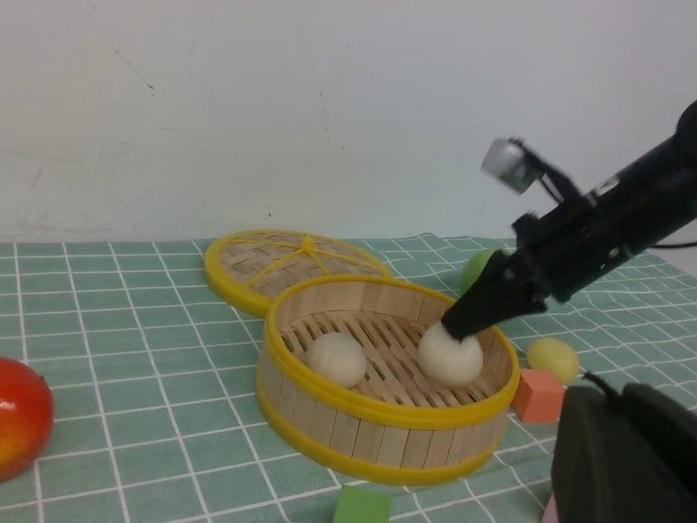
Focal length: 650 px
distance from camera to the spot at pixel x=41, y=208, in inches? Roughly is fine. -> 29
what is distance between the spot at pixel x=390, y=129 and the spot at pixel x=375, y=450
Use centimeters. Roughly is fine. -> 51
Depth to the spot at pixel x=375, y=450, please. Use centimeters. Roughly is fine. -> 47
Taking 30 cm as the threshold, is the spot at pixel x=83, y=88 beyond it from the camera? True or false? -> true
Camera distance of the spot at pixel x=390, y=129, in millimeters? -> 871
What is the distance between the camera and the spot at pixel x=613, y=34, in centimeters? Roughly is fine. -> 96
